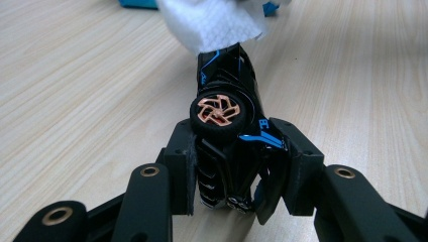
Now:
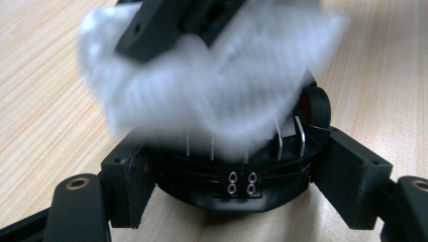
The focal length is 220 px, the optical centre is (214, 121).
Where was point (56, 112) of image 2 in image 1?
[62, 128]
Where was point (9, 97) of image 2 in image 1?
[18, 111]
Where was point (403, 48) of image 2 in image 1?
[357, 99]
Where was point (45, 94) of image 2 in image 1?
[53, 111]
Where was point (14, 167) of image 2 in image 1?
[19, 176]
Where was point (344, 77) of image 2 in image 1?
[312, 118]
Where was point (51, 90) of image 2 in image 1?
[59, 108]
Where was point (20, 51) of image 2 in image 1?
[31, 71]
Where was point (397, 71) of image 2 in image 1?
[352, 116]
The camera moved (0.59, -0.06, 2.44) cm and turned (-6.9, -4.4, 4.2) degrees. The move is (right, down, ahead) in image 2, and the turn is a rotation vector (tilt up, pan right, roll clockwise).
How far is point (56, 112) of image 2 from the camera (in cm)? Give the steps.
Match in image 1: (62, 128)
Lens distortion: small
Without the rotation = (62, 128) rotated by (6.9, 4.4, -4.2) degrees = (86, 112)
Parallax in x = 86 - 56 = 30 px
Pixels from centre = 86 - 214 = -128 px
Depth = (focal length × move right - pixels from centre × move ahead) / parallax = (220 × 0.59 - (-128) × 2.44) / 30 = (129.8 - (-312.32)) / 30 = 442.12 / 30 = 14.7 cm
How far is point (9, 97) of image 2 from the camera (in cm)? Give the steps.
Match in image 1: (18, 111)
Lens distortion: small
Without the rotation = (18, 111) rotated by (6.9, 4.4, -4.2) degrees = (44, 99)
Parallax in x = 44 - 9 = 35 px
Pixels from centre = 44 - 214 = -170 px
Depth = (focal length × move right - pixels from centre × move ahead) / parallax = (220 × 0.59 - (-170) × 2.44) / 35 = (129.8 - (-414.8)) / 35 = 544.6 / 35 = 15.6 cm
